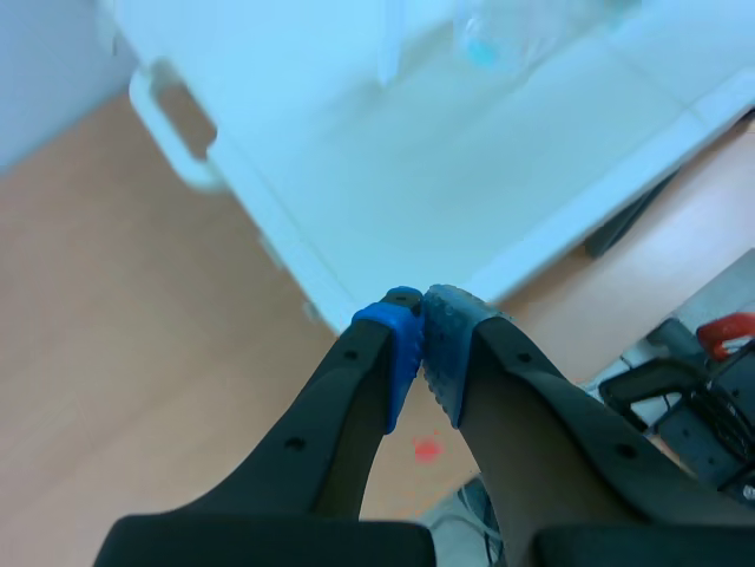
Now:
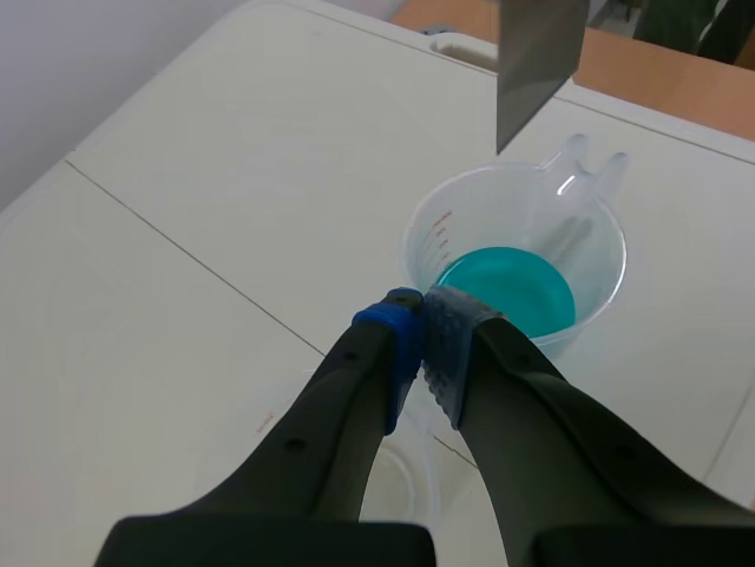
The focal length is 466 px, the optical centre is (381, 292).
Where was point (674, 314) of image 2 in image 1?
out of view
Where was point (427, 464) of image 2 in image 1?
[535, 35]
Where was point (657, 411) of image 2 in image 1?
[719, 27]
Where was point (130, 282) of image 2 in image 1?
out of view
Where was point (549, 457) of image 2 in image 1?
on the gripper
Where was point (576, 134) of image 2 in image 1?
out of view
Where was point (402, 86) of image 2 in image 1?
out of view
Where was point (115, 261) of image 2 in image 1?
out of view
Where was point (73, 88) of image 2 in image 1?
out of view
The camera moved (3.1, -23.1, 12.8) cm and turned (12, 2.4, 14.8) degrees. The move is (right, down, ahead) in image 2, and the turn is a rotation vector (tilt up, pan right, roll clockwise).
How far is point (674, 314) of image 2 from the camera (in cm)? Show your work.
Match in image 1: out of view, so can't triangulate
Depth: about 26.3 cm
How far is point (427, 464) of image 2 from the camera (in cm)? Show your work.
Match in image 1: (535, 35)
Lens distortion: small
Corrected for the turn = (535, 35) rotated by (-12, -2.4, -14.8) degrees = (449, 127)
Disparity in y = 127 - 464 = -337 px
Pixels from centre = 127 - 292 = -165 px
Depth = (focal length * move down - pixels from centre * move ahead) / disparity = (466 * (-23.1) - (-165) * 12.8) / (-337) = (-10764.6 - (-2112)) / (-337) = -8652.6 / (-337) = 25.7 cm
